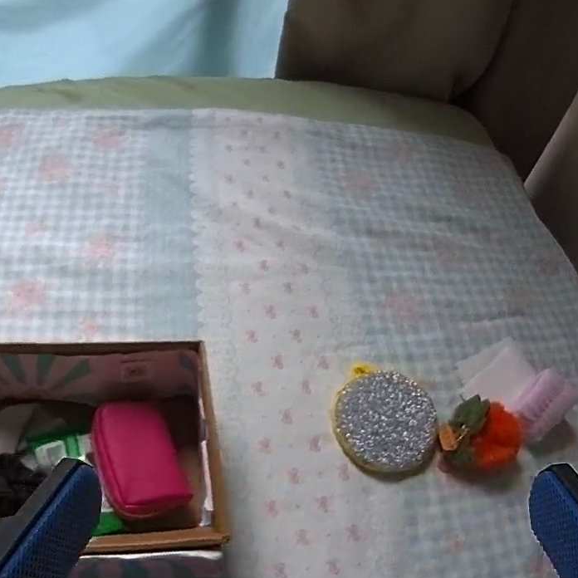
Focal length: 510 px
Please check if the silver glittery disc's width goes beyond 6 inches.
No.

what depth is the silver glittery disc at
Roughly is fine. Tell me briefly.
I'd say 20 inches.

